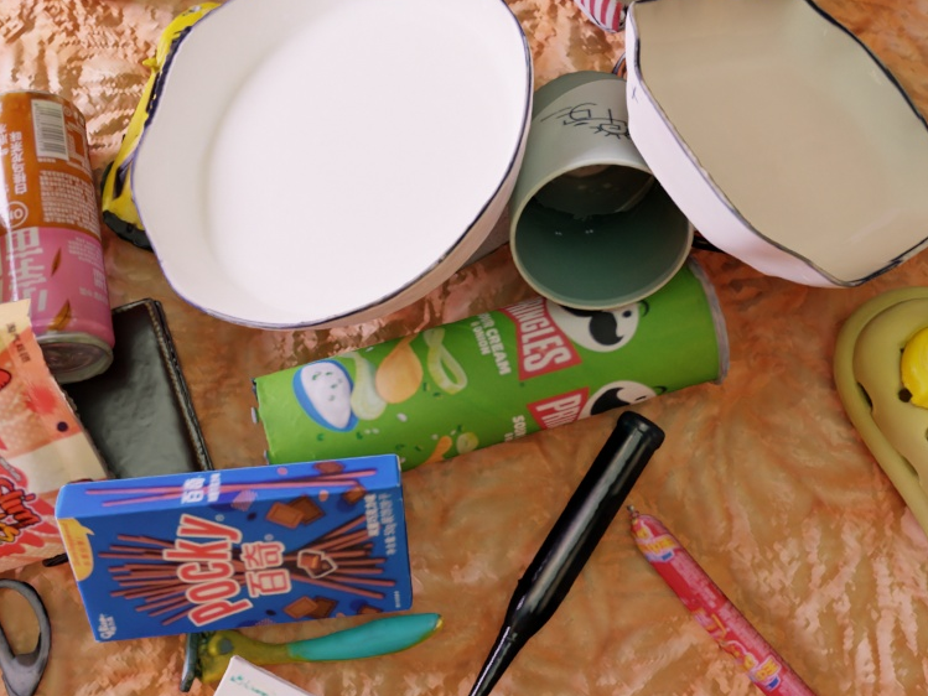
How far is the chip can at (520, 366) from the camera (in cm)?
58.0
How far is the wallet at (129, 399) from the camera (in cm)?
59.6
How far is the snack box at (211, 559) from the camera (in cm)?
54.4
